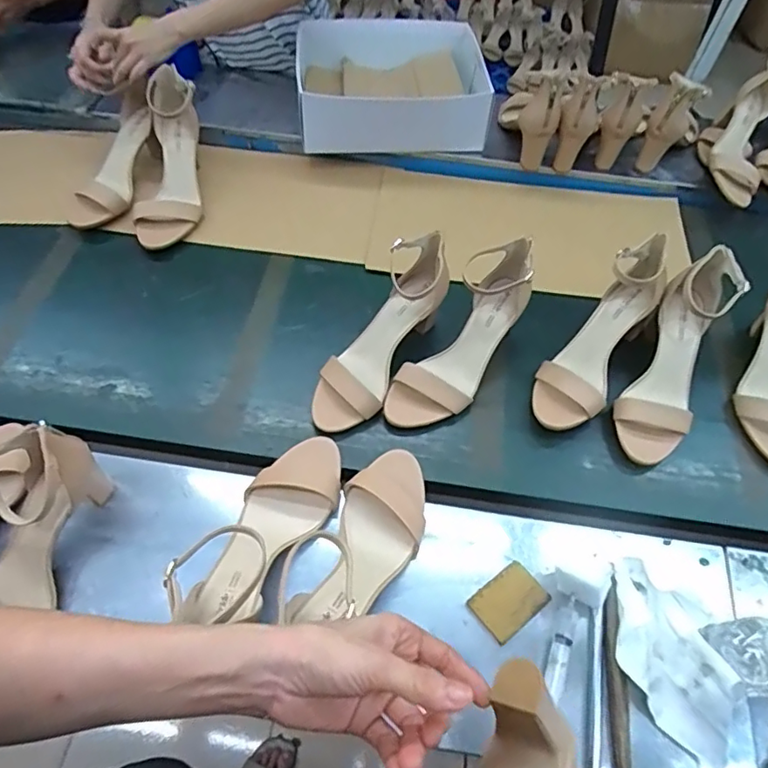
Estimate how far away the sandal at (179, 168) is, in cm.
87.2
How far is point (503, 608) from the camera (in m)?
0.56
